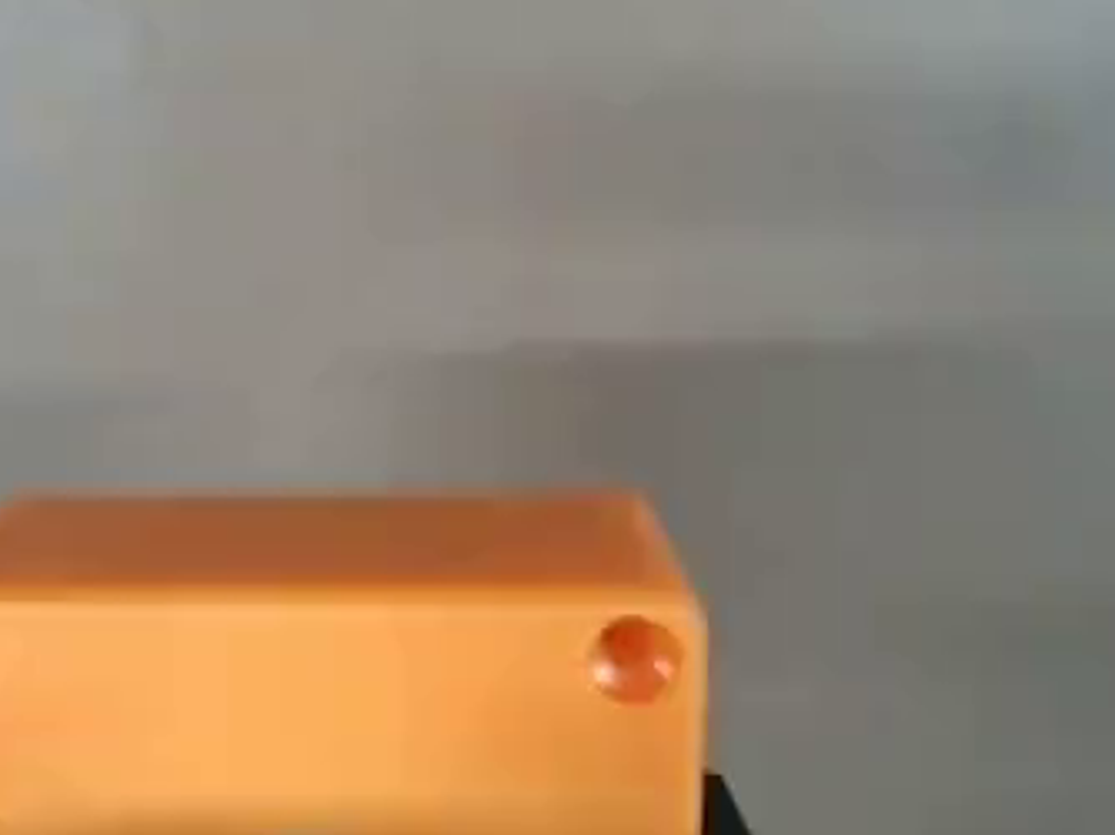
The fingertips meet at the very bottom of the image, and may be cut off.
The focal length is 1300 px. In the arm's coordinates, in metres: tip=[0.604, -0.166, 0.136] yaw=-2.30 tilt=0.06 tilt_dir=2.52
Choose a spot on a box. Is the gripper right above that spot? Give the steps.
Box: pixel (295, 763)
Spot straight below the gripper: (362, 490)
Error right in the picture ≈ -0.001 m
Error up in the picture ≈ 0.022 m, ignoring height (the point only appears below the landing spot because of the viewpoint)
Picture right, in the arm's axes = (cos(yaw), sin(yaw)) = (cos(-2.30), sin(-2.30)) = (-0.666, -0.746)
Picture up, in the arm's axes = (-sin(yaw), cos(yaw)) = (0.746, -0.666)
Move = error right * picture right + error up * picture up = -0.001 * (-0.666, -0.746) + 0.022 * (0.746, -0.666) = (0.017, -0.014) m
New position = tip + move = (0.604, -0.166) + (0.017, -0.014) = (0.621, -0.180) m
Length of the move = sqrt(0.017^2 + (-0.014)^2) = 0.022 m
Lined up (within 0.02 m)? 0.022 >= 0.02, so no
